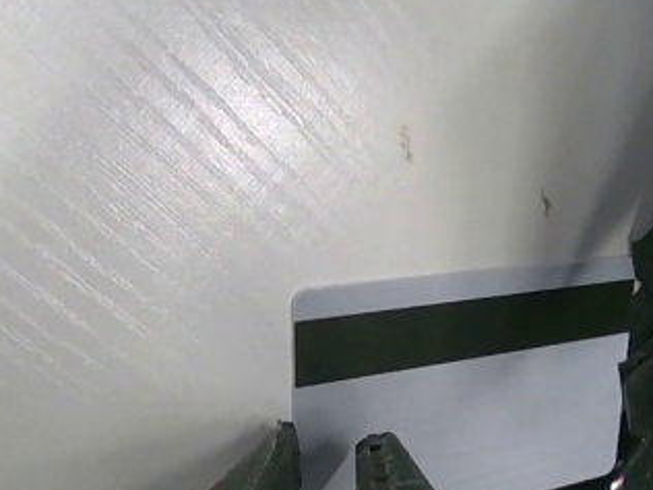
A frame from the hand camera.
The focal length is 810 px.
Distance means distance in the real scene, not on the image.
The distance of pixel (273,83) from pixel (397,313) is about 49 millimetres.
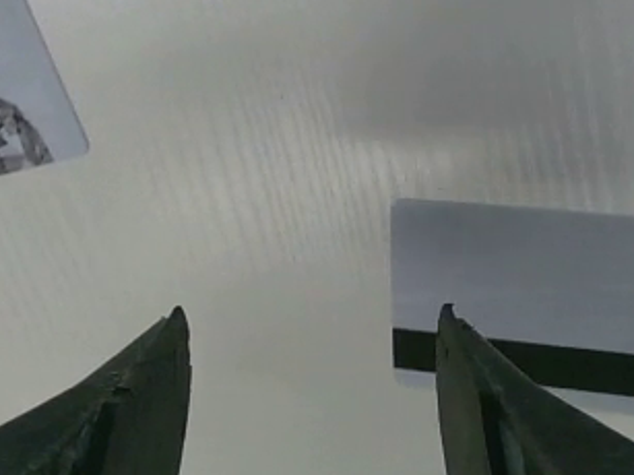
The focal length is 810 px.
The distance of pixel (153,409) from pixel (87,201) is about 113 millimetres.
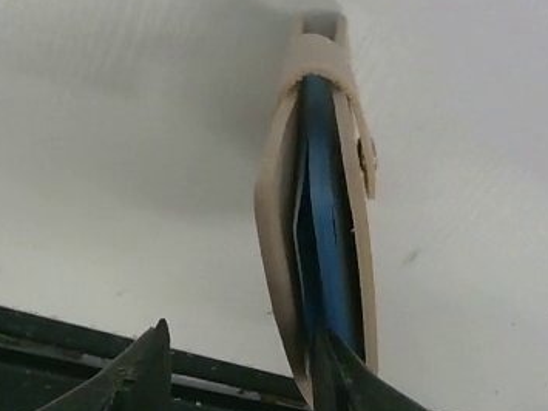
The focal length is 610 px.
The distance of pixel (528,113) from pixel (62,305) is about 202 millimetres.
